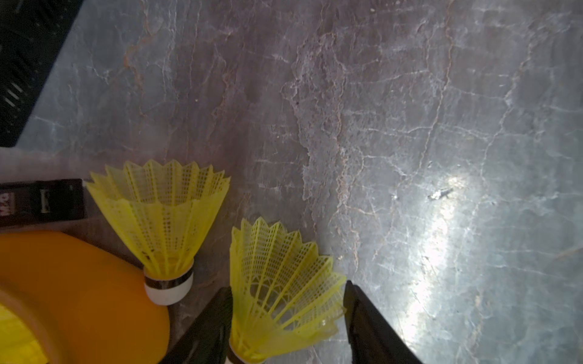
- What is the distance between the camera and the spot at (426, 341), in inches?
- That's 4.5 inches.
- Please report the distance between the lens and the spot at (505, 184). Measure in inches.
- Close to 4.3 inches.
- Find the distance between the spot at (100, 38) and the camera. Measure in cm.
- Somewhere near 15.8 centimeters.
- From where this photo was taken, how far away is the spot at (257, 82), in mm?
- Estimated at 134 millimeters.
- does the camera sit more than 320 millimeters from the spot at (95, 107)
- No
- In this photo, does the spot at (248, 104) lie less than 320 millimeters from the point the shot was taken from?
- Yes
